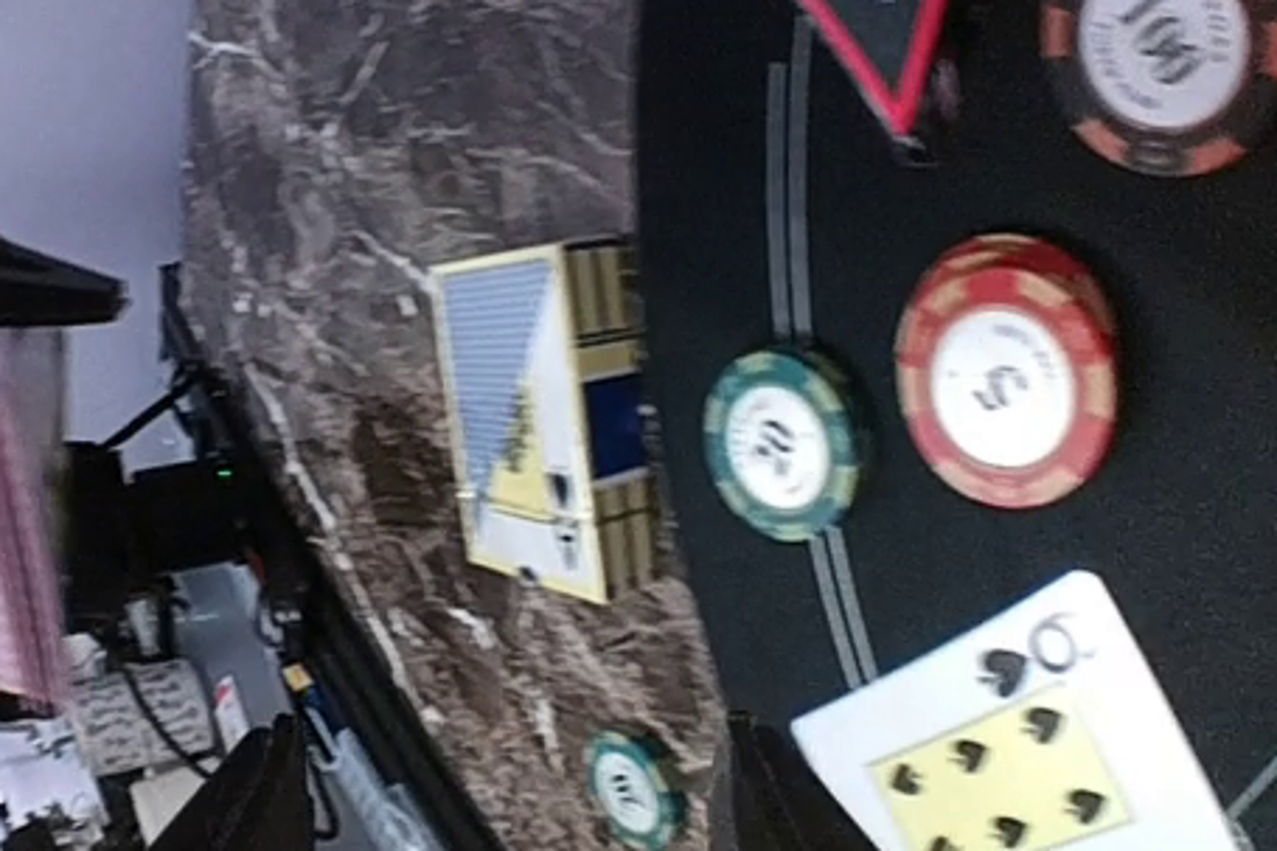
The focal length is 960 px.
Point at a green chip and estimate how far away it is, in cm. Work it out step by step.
Position in the image: (787, 450)
Endpoints: (758, 351), (807, 536)
Size in pixels = sqrt((807 - 758)**2 + (536 - 351)**2) = 191 px
True size ~ 3.9 cm
Distance = focal length * true size / size in pixels = 960 * 3.9 / 191 = 19.6 cm
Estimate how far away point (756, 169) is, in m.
0.195
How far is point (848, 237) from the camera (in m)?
0.176
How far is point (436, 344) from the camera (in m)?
0.327
